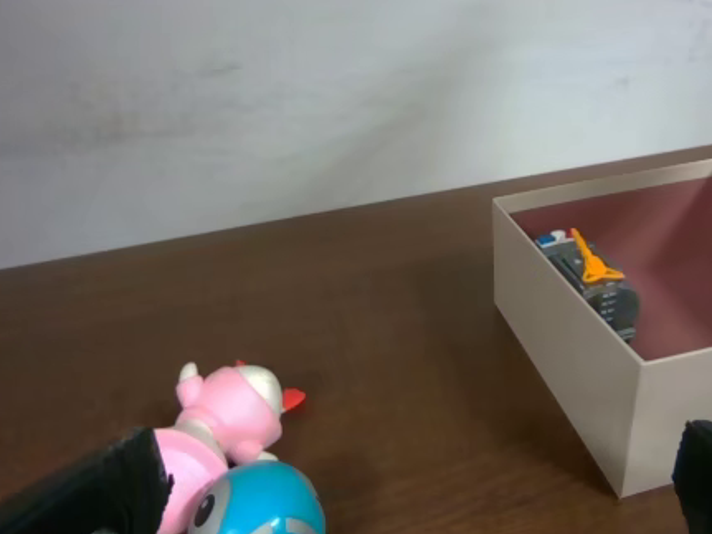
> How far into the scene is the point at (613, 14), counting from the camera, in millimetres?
566 millimetres
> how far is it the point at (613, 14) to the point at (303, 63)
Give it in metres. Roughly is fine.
0.35 metres
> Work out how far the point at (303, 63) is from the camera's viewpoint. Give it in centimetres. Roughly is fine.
56 centimetres
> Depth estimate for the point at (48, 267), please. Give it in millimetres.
617 millimetres
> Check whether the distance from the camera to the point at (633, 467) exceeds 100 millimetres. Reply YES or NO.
YES
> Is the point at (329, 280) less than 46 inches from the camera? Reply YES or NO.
YES
